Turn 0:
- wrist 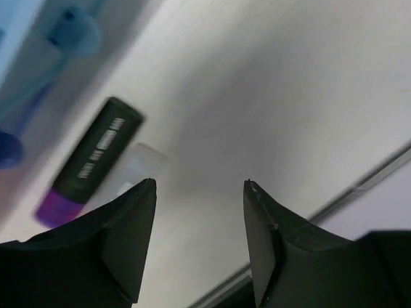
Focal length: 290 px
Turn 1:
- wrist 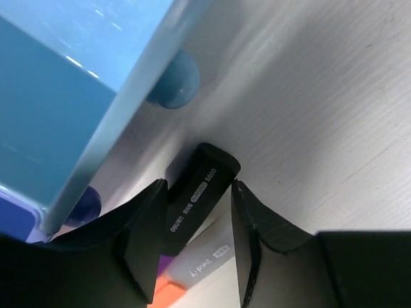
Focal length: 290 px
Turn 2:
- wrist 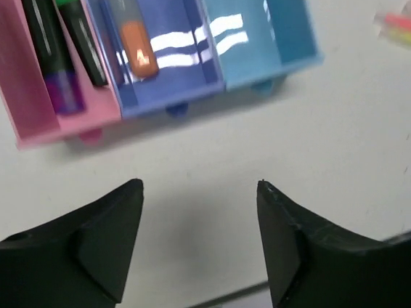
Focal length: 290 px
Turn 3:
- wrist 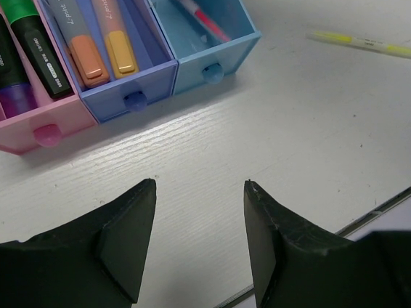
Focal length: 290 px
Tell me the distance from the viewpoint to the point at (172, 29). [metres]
0.292
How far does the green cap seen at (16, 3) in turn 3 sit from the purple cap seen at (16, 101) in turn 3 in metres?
0.089
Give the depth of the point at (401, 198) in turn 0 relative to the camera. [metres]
0.208
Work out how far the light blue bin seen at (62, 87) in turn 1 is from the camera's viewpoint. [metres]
0.110
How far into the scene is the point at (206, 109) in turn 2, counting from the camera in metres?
0.272
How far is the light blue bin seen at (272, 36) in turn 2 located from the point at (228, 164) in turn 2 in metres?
0.127
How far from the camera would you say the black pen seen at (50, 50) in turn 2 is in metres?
0.238
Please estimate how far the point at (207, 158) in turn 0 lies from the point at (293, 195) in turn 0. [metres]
0.072
